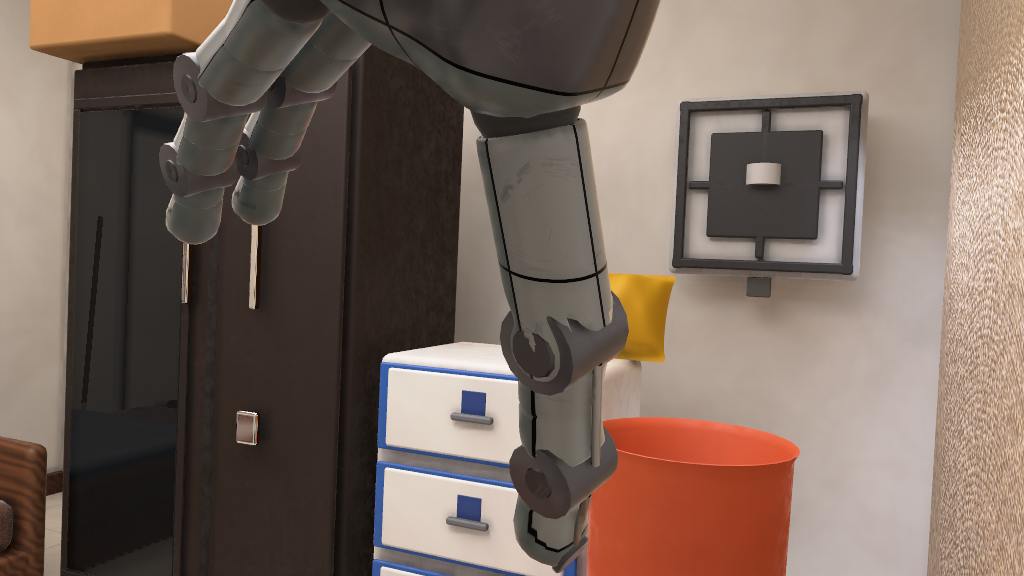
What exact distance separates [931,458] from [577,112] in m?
2.907

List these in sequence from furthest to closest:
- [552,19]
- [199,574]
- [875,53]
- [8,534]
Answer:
1. [8,534]
2. [875,53]
3. [199,574]
4. [552,19]

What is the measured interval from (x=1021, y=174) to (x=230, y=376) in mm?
2075

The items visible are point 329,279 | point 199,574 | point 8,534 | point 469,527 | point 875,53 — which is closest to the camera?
point 469,527

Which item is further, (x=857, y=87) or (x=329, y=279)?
(x=857, y=87)

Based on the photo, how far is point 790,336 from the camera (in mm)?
2777

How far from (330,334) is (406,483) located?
0.472 m

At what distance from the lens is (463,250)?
3.299m

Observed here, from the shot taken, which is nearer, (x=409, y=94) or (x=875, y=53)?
(x=409, y=94)

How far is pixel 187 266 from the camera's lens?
2317mm

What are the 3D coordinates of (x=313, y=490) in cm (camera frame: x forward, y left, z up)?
(218.7, 57.3, -58.4)

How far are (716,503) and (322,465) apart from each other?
1.208 metres

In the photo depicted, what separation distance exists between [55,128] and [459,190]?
9.147ft

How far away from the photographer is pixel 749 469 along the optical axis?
1.402 m

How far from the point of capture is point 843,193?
8.346 feet

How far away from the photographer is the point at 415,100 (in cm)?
243.2

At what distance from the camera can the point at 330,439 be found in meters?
2.163

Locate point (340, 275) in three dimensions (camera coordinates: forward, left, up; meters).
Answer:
(2.149, 0.486, 0.035)

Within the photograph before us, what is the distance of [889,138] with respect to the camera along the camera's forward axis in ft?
8.679

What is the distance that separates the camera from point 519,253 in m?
0.149

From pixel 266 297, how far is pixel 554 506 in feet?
7.241

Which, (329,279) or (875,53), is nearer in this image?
(329,279)

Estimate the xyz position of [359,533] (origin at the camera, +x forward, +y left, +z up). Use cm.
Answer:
(226.4, 45.5, -73.3)
